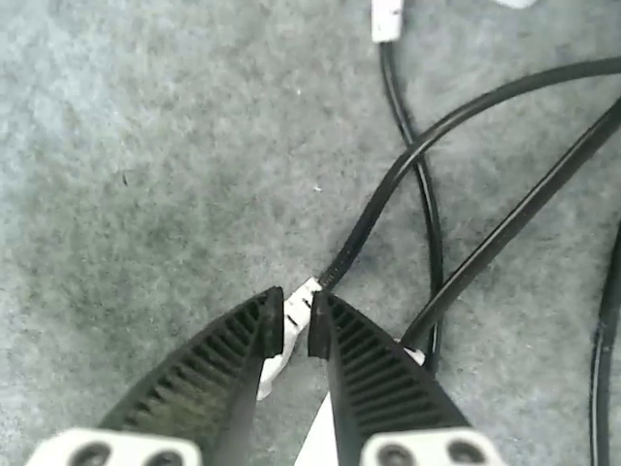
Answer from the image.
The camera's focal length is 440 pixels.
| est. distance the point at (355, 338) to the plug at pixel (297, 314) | 3 centimeters |
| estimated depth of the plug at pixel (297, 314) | 14 centimeters |
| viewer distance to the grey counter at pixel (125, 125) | 16 centimeters |
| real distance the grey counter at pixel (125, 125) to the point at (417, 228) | 11 centimeters |
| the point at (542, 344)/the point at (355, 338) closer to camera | The point at (355, 338) |
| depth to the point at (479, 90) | 13 centimeters |
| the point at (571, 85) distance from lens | 13 centimeters |
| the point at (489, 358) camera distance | 14 centimeters |
